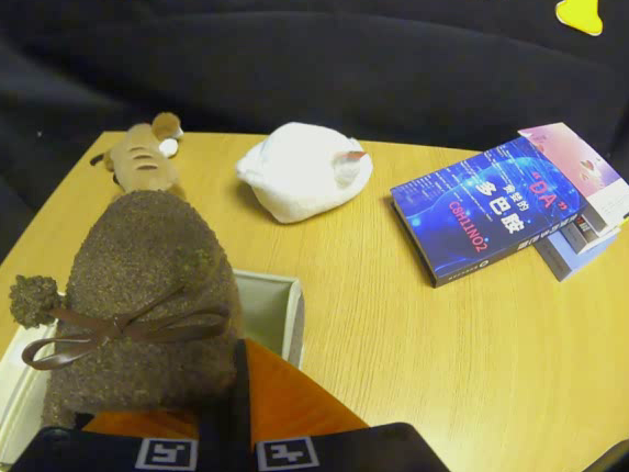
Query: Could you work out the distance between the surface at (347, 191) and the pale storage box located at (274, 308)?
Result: Roughly 262 mm
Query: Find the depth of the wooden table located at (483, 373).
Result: Roughly 379 mm
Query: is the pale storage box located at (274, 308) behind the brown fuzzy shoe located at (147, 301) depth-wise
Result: Yes
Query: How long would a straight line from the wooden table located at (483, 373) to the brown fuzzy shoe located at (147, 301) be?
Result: Roughly 412 mm
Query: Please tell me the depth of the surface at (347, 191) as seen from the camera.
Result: Roughly 493 mm
